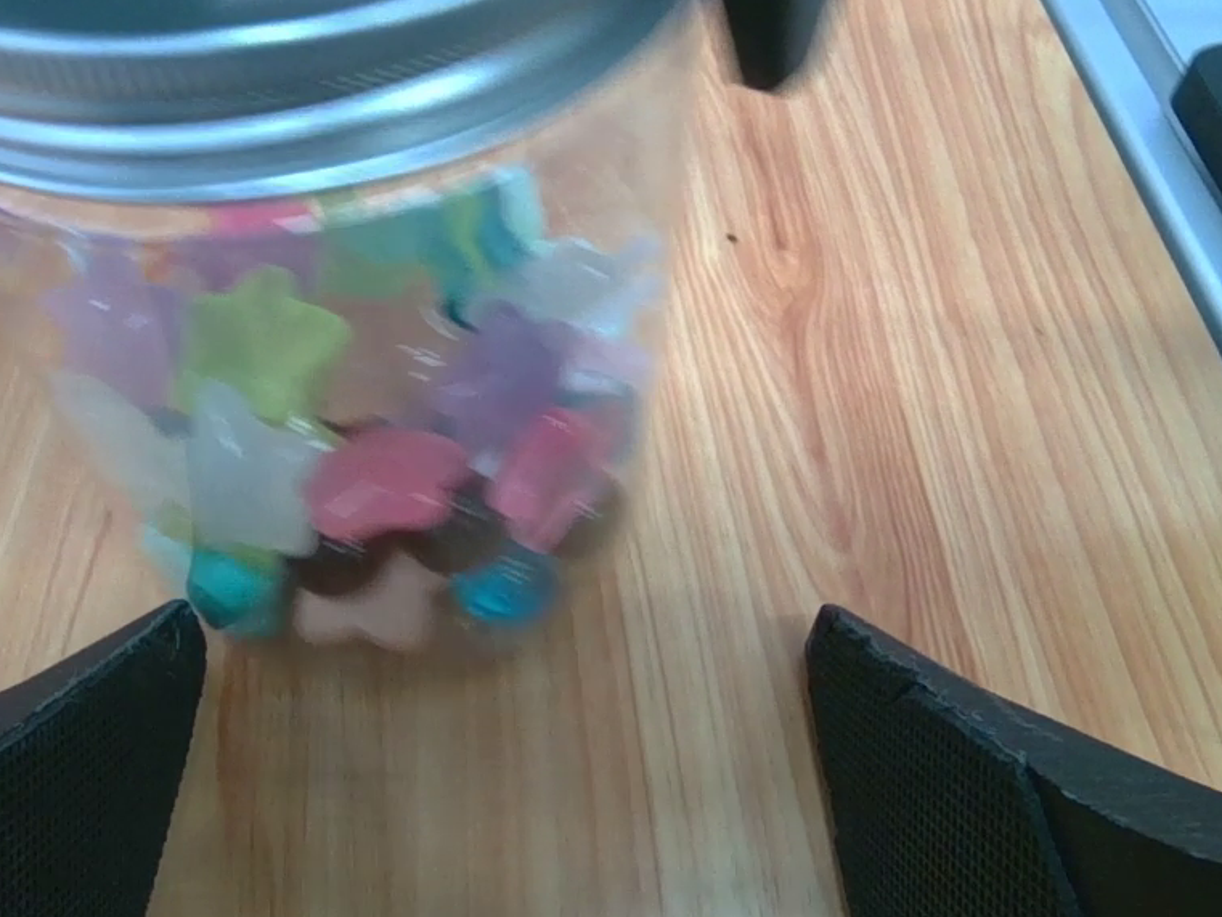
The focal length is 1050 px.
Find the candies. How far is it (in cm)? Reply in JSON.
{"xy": [370, 460], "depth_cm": 11.1}
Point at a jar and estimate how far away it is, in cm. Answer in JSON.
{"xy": [188, 230], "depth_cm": 8.2}
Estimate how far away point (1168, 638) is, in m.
0.15
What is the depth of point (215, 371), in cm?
9.8
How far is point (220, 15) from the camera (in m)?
0.07
